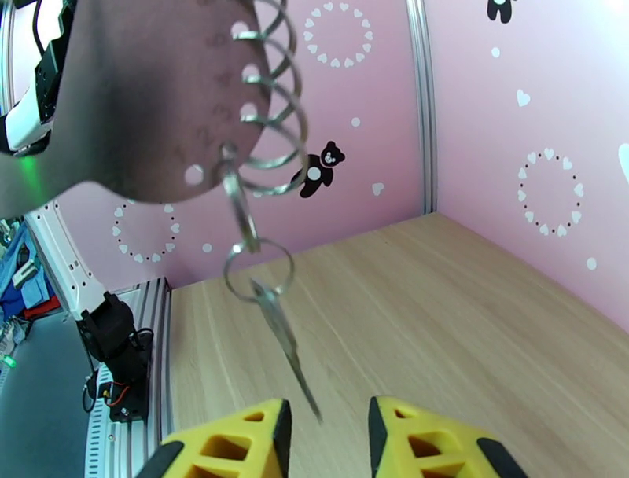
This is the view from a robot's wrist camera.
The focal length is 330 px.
Prompt: Check whether the distance from the camera to pixel 532,181 exceeds 10 in.
[1] No
[2] Yes
Response: 2

Prompt: Given pixel 587,171 and pixel 306,96, return the one closer to the camera.
[1] pixel 306,96
[2] pixel 587,171
Response: 2

Prompt: How far off is pixel 218,339 from whoever took this picture?
[1] 3.7 in
[2] 6.5 in
[3] 11.5 in
[4] 20.4 in
Response: 4

